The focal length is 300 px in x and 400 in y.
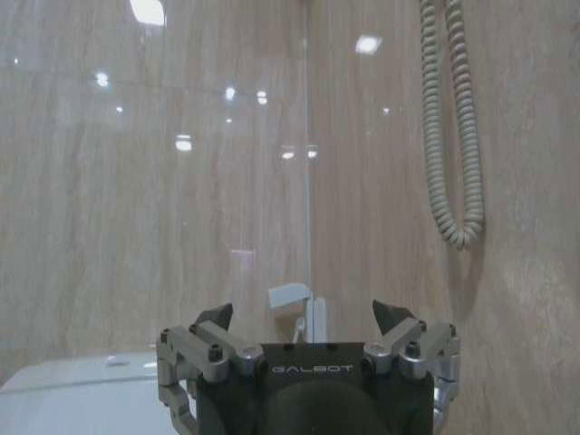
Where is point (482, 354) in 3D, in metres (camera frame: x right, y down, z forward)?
(0.192, 0.103, 0.289)

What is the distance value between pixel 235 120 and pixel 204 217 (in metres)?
0.26

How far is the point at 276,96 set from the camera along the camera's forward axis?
99.7 cm

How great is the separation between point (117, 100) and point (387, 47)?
802 millimetres

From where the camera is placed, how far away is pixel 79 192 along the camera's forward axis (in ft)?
2.71

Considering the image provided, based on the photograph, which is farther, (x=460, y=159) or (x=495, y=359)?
(x=460, y=159)

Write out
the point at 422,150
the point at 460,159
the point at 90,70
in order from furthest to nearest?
the point at 90,70 → the point at 422,150 → the point at 460,159

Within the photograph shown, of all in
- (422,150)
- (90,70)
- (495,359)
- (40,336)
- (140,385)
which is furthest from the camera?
(90,70)

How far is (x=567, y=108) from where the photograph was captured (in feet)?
0.73

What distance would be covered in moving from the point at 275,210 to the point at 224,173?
0.609 ft

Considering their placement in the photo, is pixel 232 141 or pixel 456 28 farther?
pixel 232 141

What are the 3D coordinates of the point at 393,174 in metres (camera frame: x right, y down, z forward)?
(0.164, -0.054, 0.467)

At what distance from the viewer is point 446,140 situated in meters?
0.35

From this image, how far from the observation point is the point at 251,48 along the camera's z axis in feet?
3.29

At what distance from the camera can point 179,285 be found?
0.85m

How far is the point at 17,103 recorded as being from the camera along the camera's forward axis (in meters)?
0.83

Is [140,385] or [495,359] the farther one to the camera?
[140,385]

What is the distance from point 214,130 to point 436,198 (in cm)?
75.9

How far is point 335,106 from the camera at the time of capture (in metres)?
0.75

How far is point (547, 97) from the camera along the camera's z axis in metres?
0.24

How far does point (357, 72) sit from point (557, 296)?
1.612 ft

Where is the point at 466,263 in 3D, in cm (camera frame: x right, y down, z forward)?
(19.0, 3.6, 31.4)

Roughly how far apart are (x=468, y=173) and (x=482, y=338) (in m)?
0.13
